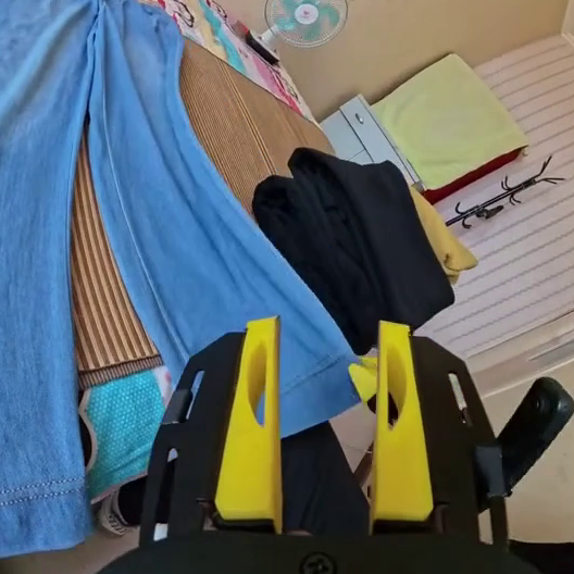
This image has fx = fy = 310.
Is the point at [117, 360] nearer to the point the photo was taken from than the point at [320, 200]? Yes
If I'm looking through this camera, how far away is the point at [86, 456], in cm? 17 centimetres
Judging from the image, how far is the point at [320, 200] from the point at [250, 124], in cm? 33 centimetres
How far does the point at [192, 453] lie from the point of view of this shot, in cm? 7 centimetres
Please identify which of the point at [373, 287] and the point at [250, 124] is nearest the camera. The point at [373, 287]
